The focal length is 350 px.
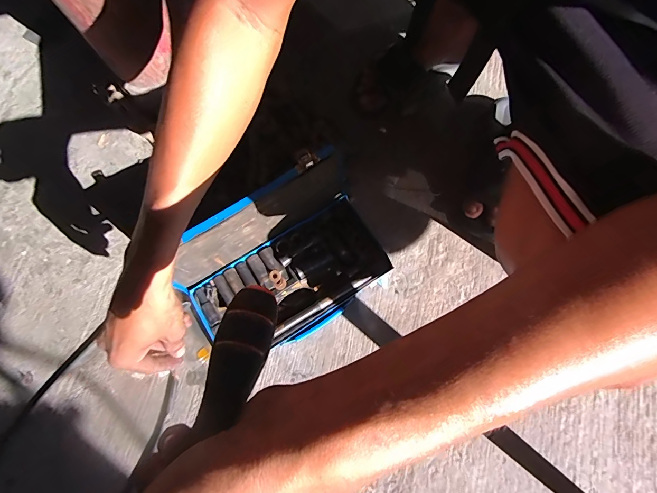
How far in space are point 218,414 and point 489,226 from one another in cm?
52.1

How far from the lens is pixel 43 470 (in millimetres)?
511

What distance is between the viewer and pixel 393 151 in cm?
64.8

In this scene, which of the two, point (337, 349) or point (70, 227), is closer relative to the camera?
point (337, 349)

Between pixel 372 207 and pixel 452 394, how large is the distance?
1.599 feet

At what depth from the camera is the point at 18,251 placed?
23.95 inches

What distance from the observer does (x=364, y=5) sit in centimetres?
76.4

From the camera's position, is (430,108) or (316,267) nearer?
(316,267)

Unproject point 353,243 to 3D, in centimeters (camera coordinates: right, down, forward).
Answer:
(4.1, -0.5, 57.5)

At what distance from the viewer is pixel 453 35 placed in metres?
0.571

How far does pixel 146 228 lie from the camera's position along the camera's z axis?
29.9cm

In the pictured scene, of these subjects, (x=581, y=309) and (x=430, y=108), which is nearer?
(x=581, y=309)

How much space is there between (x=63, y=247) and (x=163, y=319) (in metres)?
0.416

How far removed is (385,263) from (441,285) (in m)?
0.102

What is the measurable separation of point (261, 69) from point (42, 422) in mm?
619

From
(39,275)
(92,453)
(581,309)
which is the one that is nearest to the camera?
(581,309)

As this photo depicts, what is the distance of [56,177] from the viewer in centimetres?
64.3

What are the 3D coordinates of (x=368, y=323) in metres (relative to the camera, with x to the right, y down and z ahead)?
(0.065, 0.127, 0.573)

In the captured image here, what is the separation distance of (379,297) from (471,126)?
34.9 centimetres

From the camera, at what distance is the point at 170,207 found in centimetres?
30.0

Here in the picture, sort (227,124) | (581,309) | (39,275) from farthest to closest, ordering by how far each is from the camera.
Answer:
1. (39,275)
2. (227,124)
3. (581,309)

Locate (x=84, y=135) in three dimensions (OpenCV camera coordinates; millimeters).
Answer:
(-457, -208, 657)

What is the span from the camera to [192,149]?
29.0 cm
